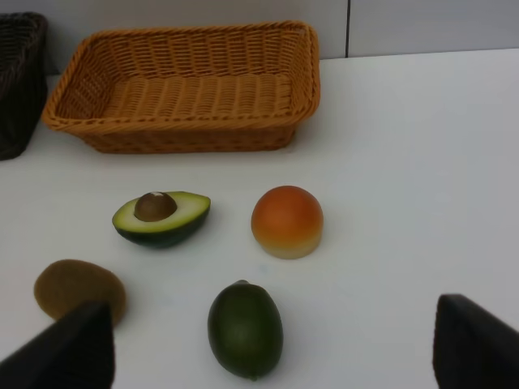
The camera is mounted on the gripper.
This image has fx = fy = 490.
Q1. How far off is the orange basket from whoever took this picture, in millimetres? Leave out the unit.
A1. 655

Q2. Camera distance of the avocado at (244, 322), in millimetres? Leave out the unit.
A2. 354

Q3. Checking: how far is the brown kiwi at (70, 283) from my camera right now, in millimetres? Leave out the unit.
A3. 399

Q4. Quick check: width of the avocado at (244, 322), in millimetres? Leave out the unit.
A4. 55

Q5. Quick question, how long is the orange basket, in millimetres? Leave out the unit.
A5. 297

